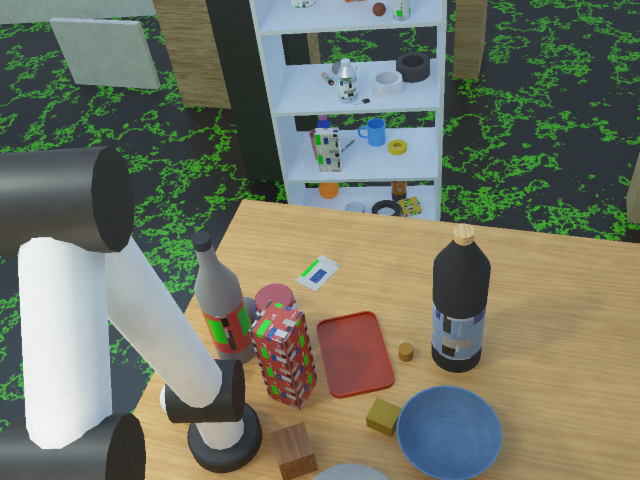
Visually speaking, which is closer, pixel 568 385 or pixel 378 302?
pixel 568 385

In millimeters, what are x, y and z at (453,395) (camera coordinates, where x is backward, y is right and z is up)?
(-1097, 221, -257)

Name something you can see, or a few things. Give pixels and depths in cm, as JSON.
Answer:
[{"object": "box", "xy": [284, 354], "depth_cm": 103.2}, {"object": "tray", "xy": [354, 355], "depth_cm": 121.4}]

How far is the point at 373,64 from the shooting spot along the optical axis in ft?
7.70

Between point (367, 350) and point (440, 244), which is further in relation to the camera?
point (440, 244)

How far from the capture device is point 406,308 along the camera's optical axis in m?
1.28

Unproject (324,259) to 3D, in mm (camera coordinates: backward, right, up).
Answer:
(-1392, 9, -41)

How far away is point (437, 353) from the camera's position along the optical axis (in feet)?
3.81

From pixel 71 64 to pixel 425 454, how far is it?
3.18 meters

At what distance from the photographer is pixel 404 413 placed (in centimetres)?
107.5

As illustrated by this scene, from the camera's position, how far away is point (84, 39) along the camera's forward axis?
341.3cm

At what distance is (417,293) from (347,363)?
21.0cm

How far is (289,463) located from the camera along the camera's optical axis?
102.8 centimetres

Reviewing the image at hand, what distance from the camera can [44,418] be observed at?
55.5 centimetres

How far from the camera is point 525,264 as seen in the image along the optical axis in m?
1.32

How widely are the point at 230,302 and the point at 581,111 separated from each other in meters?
2.42

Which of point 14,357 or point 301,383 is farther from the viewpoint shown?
point 14,357

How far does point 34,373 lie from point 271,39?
5.829ft
